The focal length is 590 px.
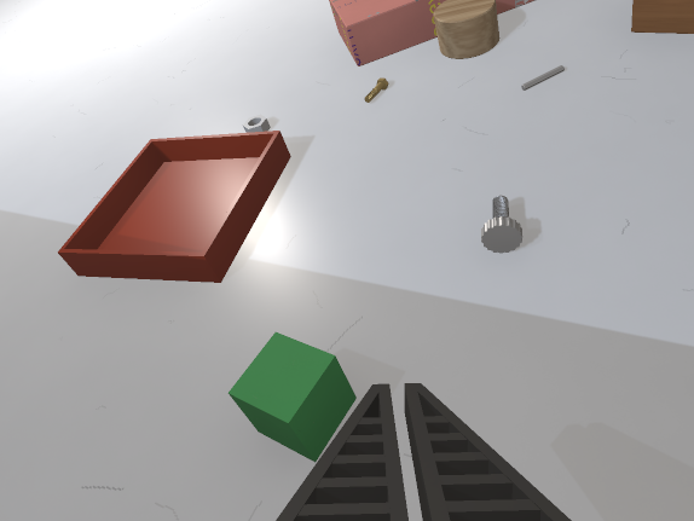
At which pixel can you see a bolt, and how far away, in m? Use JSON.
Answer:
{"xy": [501, 229], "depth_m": 0.275}

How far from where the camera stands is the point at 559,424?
0.723 feet

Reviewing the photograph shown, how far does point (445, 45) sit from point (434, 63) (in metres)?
0.015

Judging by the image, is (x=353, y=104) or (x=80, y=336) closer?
(x=80, y=336)

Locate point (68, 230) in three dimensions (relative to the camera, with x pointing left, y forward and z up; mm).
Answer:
(194, 413, 21)

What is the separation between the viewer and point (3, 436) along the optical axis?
0.970 ft

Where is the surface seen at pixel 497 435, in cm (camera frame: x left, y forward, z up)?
(-5.7, 22.4, -6.6)

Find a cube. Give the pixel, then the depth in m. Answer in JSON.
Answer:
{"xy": [294, 394], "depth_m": 0.224}

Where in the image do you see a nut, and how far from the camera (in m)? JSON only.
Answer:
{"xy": [256, 123], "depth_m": 0.436}

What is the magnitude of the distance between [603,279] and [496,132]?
0.428 feet

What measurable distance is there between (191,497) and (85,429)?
7.5 centimetres

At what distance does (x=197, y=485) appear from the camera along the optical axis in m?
0.246

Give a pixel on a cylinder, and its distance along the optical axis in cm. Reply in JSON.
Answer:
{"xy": [467, 25], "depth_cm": 40.6}

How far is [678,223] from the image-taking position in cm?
26.9

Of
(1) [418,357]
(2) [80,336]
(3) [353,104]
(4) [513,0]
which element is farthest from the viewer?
(4) [513,0]

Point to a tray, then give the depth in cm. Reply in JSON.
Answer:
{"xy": [179, 208], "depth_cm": 38.8}

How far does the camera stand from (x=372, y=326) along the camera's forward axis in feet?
0.911

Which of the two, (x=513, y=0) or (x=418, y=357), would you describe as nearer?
(x=418, y=357)

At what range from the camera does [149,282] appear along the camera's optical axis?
0.348 m

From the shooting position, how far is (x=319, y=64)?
1.586 feet

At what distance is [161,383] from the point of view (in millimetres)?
290

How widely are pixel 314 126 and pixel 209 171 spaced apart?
0.080 m
